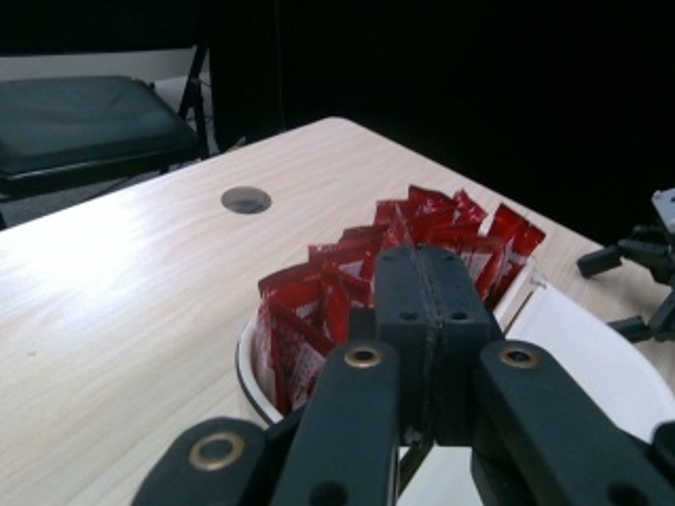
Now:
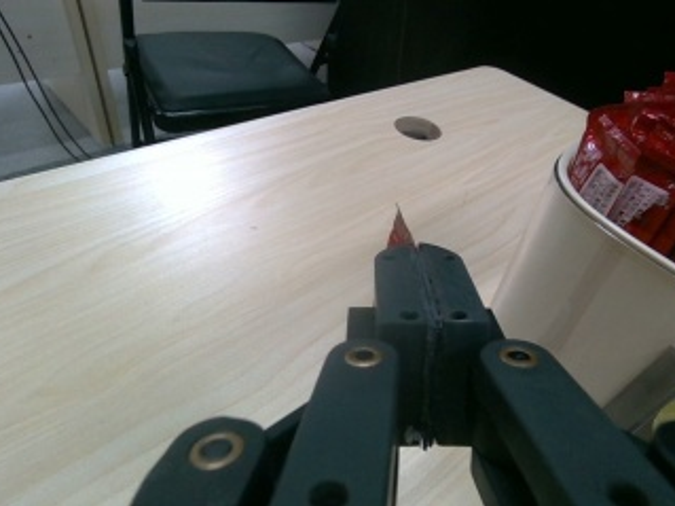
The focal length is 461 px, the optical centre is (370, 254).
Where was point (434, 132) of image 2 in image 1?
[266, 201]
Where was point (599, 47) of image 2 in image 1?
[459, 79]
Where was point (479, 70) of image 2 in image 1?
[325, 123]
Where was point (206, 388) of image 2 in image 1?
out of view
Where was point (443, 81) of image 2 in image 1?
[284, 140]
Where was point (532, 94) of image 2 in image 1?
[374, 145]
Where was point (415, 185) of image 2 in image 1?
[234, 269]
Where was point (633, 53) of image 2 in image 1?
[488, 84]
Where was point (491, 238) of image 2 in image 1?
hidden
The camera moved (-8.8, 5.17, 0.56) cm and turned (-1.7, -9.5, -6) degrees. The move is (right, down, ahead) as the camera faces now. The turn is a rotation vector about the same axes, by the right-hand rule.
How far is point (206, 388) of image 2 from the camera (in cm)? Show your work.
In image 1: out of view, so can't triangulate
Estimated depth ≈ 22.9 cm
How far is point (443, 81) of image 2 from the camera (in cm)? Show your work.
In image 1: (284, 140)
Lens distortion: small
Without the rotation = (284, 140) rotated by (1.7, 9.5, 6) degrees = (374, 123)
Shift in x = 374 - 443 = -69 px
Pixels from centre = 374 - 370 = 4 px
Depth = (focal length × move right - pixels from centre × move ahead) / shift = (461 × (-8.8) - 4 × 0.56) / (-69) = (-4056.8 - 2.24) / (-69) = -4059.04 / (-69) = 58.8 cm
